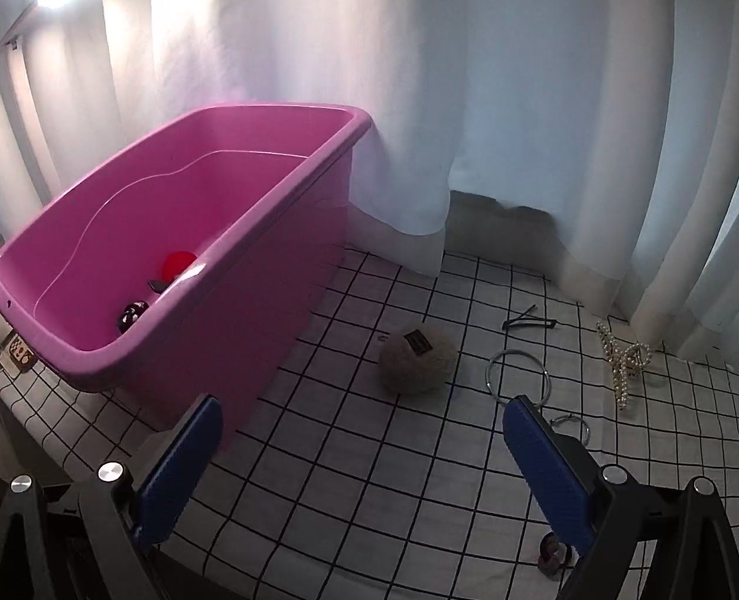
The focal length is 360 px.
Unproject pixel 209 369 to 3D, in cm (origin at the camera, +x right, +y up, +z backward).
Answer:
(-10.6, -4.6, -22.2)

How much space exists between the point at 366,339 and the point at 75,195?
0.34m

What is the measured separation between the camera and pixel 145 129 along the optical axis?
0.44m

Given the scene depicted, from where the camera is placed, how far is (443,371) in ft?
1.04

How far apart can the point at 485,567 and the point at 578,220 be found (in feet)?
1.17

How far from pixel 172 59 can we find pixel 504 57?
390 millimetres

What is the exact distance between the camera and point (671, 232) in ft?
0.94

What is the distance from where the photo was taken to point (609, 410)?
0.31 metres

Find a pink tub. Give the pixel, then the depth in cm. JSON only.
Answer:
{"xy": [245, 279], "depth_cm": 22.9}

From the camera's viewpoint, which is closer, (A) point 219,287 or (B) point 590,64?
(A) point 219,287

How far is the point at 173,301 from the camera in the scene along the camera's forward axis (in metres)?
0.16

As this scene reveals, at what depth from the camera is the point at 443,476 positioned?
10.90 inches

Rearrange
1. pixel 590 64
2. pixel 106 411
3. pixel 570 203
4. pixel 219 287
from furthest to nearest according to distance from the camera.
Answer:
pixel 570 203 > pixel 106 411 > pixel 590 64 > pixel 219 287

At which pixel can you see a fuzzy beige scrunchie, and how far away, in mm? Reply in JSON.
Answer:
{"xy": [416, 362], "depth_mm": 313}

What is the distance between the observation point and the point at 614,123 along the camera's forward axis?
0.806 ft

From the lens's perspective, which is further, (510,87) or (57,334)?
(510,87)

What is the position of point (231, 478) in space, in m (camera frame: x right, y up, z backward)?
(-0.118, -0.154, -0.268)

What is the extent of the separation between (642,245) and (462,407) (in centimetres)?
29.8

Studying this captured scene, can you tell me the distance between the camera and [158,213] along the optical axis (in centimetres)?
37.8
